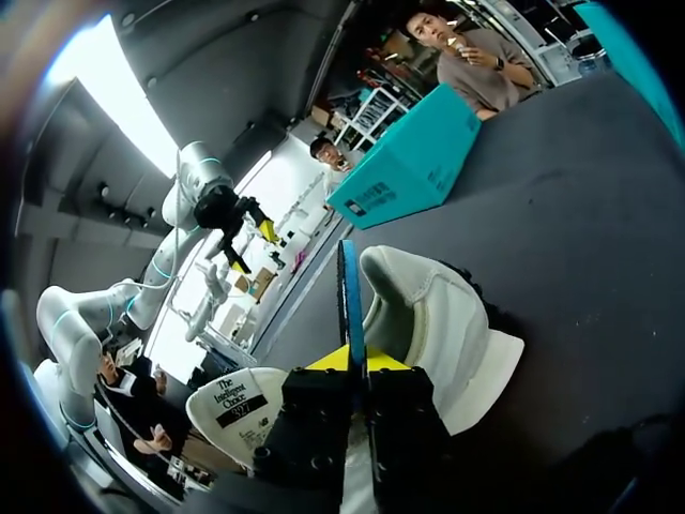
> Work out how far pixel (298, 246) is from the camera's viewpoint. Reply in plain English.
Looks like 192 centimeters.
> Figure out whether pixel (378, 354) or pixel (269, 93) is nearer the camera. Reply in plain English.
The closer one is pixel (378, 354).
> Camera-wise, pixel (248, 299) or pixel (299, 300), which is closer? Reply in plain English.
The nearer one is pixel (299, 300).
> What's the distance to pixel (517, 157) from the camera position? Reply in plain English.
About 24 centimeters.
> How far does the camera sit from pixel (365, 122)? Reply in plain English.
Somewhere near 341 centimeters.
> Estimate how far pixel (378, 354) lies from pixel (248, 299) in the physical scene. Reply in plain English.
Roughly 474 centimeters.
> If I drew a straight line from pixel (365, 122) to pixel (517, 157), how long would it be? Reply in plain English.
Best guess: 394 centimeters.
